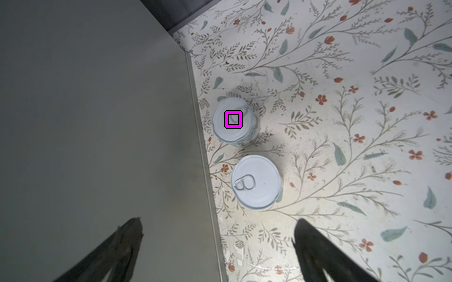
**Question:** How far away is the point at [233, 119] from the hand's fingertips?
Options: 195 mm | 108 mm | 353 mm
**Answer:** 195 mm

